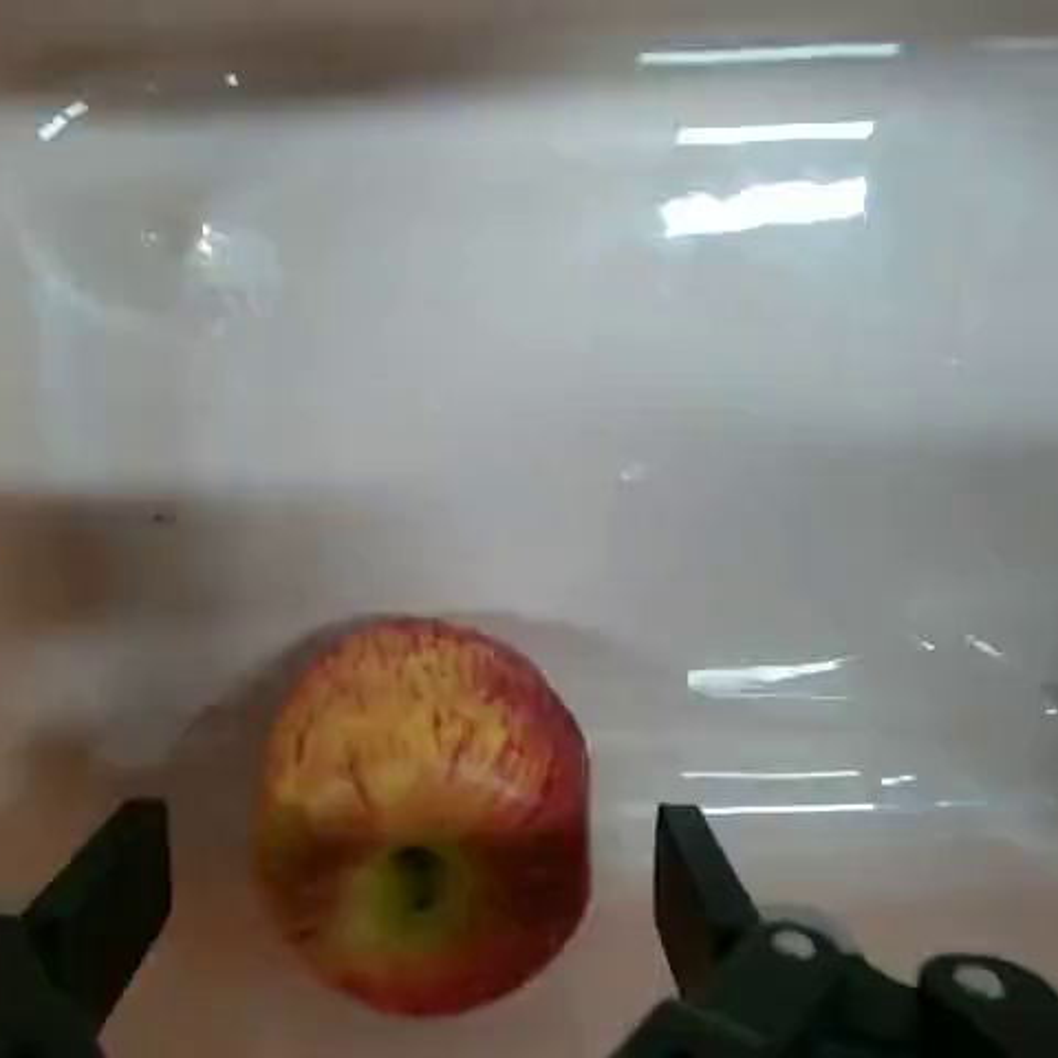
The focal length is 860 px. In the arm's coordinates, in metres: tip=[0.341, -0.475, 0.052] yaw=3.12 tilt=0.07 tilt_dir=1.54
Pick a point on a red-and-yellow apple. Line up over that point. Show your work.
Red-and-yellow apple: pixel (422, 812)
Where the gripper would land: (417, 818)
Offset right in the picture ≈ 0.002 m
Offset up in the picture ≈ 0.008 m
Picture right, in the arm's axes = (cos(yaw), sin(yaw)) = (cos(3.12), sin(3.12)) = (-1.000, 0.022)
Picture up, in the arm's axes = (-sin(yaw), cos(yaw)) = (-0.022, -1.000)
Move = offset right × picture right + offset up × picture up = 0.002 × (-1.000, 0.022) + 0.008 × (-0.022, -1.000) = (-0.002, -0.008) m
New position = tip + move = (0.341, -0.475) + (-0.002, -0.008) = (0.339, -0.483) m
Length of the move = √((-0.002)² + (-0.008)²) = 0.008 m
Lined up to begin with (within 0.02 m)? 0.008 < 0.02, so yes
